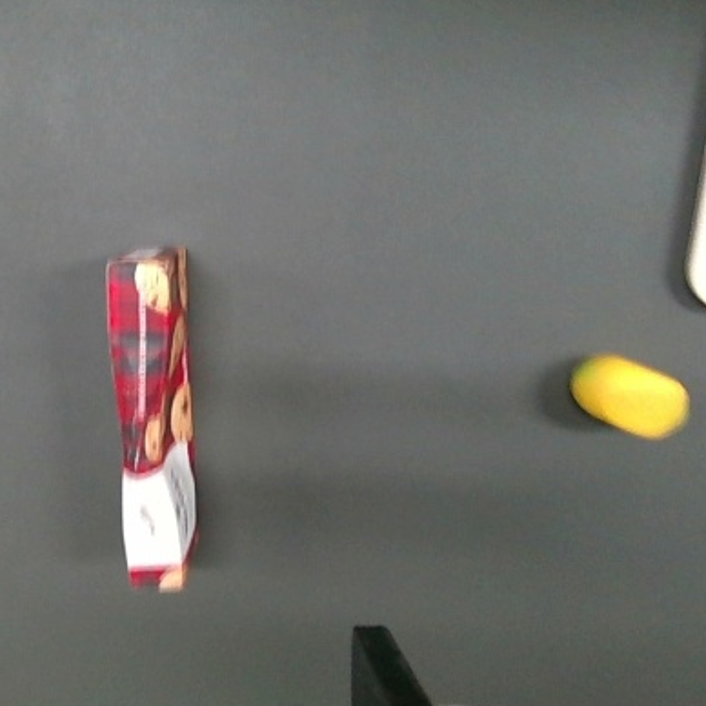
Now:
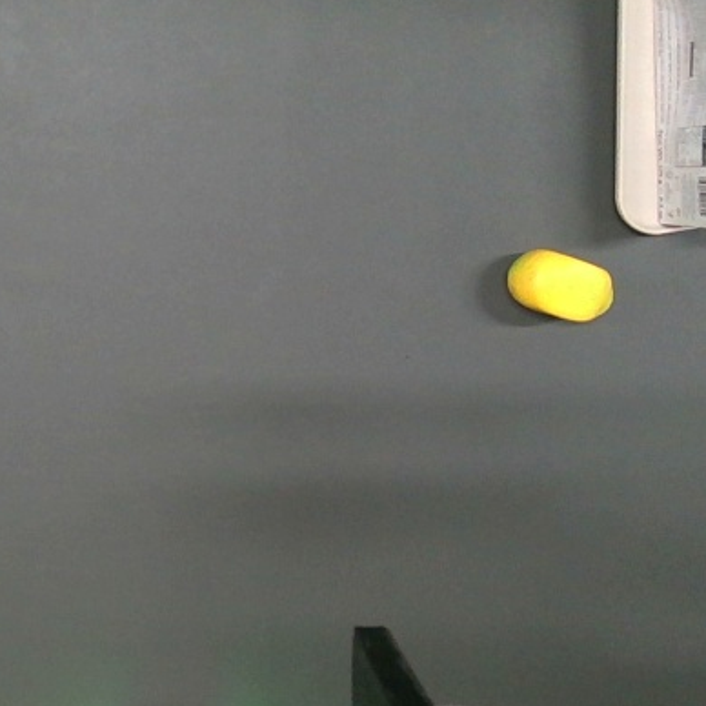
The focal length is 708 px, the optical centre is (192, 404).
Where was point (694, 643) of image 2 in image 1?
out of view
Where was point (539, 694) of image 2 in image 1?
out of view
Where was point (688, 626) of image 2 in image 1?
out of view
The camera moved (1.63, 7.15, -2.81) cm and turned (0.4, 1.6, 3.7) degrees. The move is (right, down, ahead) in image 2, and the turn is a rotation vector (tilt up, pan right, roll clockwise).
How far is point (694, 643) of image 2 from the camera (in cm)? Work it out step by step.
Same point in image 1: out of view, so can't triangulate
Depth ~ 67.1 cm
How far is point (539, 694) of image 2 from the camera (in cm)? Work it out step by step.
Same point in image 1: out of view, so can't triangulate
Depth ~ 68.2 cm
